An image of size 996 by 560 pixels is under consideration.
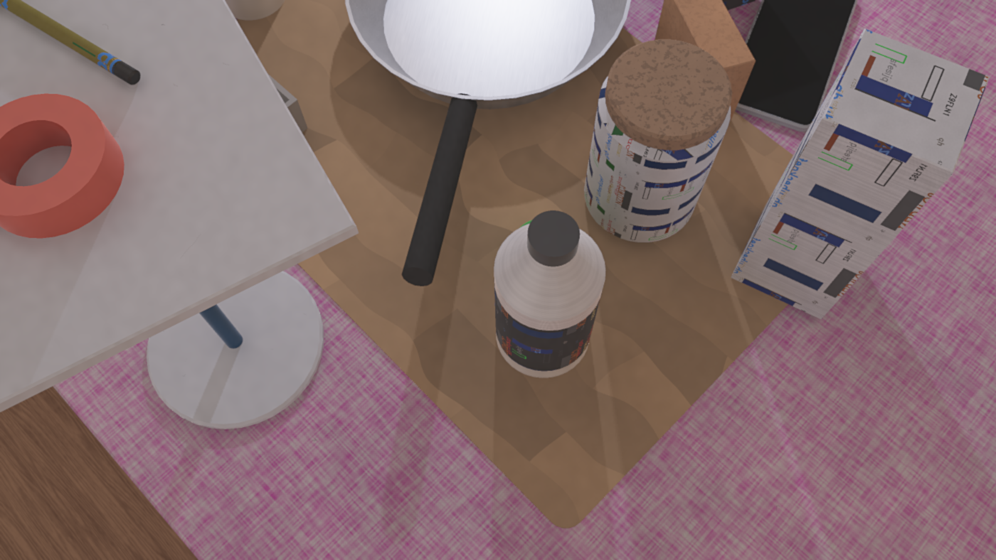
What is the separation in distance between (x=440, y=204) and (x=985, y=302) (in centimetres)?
41.4

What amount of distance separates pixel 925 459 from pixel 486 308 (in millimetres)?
325

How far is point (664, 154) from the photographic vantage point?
0.544 meters

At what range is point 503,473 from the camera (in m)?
0.585

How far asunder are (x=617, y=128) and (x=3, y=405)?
0.380 metres

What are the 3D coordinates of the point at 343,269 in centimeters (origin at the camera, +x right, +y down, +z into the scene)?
(-11.9, -0.8, 64.9)

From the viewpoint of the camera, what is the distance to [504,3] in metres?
0.753

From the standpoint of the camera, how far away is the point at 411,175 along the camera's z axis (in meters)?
0.683

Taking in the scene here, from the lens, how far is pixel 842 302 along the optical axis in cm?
63.6

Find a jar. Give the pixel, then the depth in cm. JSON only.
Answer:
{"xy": [655, 138], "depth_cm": 53.2}

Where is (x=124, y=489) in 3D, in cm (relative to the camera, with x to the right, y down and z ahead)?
(-63.0, 35.4, 142.9)

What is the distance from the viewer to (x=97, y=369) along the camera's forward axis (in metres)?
0.619

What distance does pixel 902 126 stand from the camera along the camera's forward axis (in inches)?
17.86

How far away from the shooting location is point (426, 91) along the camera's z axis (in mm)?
680

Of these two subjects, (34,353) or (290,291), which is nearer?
(34,353)

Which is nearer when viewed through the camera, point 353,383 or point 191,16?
point 191,16

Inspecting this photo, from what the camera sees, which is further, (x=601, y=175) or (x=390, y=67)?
(x=390, y=67)

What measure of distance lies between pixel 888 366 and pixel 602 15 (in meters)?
0.369
